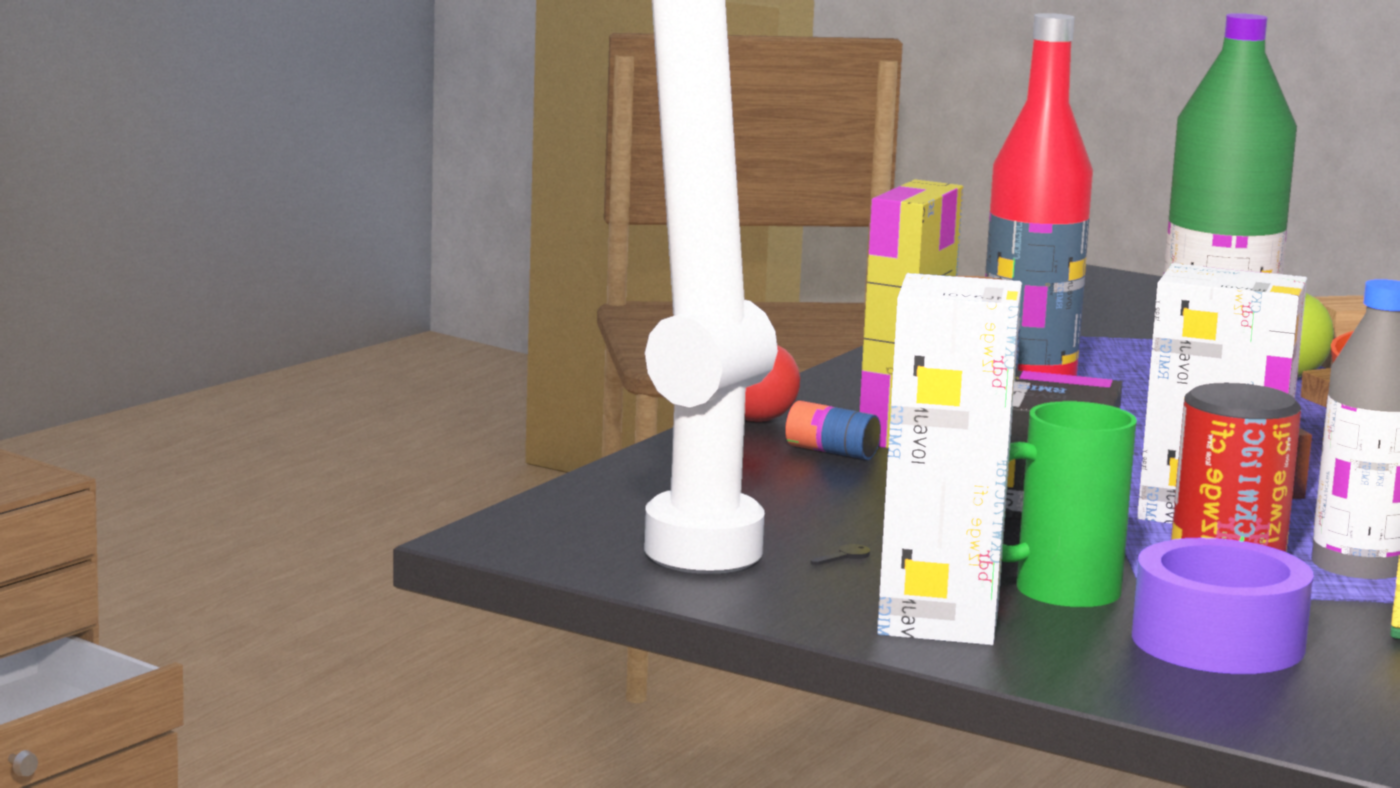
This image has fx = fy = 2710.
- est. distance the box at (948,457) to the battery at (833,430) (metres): 0.4
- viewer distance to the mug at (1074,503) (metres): 1.7
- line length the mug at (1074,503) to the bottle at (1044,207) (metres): 0.4
